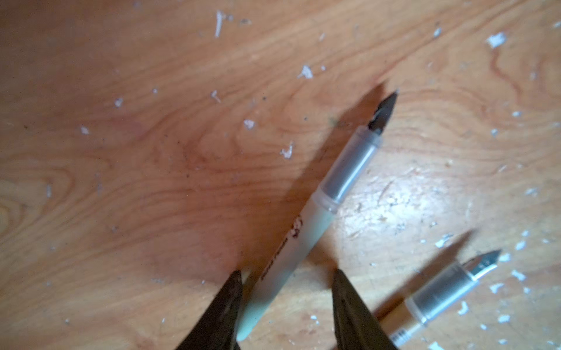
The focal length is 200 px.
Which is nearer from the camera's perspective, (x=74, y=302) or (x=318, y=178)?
(x=318, y=178)

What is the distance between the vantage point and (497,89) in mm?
71

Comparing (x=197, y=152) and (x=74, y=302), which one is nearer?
(x=197, y=152)

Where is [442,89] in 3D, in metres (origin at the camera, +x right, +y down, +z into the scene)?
(0.057, -0.026, 0.071)

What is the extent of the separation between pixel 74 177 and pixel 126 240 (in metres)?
0.033

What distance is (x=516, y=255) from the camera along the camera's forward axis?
93mm

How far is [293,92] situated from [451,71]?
5.6 cm

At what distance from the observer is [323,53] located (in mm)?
68

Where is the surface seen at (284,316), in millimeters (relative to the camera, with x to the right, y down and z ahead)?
(0, 74, 105)

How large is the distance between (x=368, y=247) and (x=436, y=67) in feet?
0.239

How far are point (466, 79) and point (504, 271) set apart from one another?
9.1 cm

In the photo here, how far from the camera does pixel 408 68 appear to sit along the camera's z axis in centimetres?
6.9

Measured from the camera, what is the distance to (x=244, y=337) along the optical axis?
0.329ft

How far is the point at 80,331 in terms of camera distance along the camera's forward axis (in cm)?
10.9

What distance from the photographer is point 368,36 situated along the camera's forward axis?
67mm

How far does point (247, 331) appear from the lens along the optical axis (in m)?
0.099
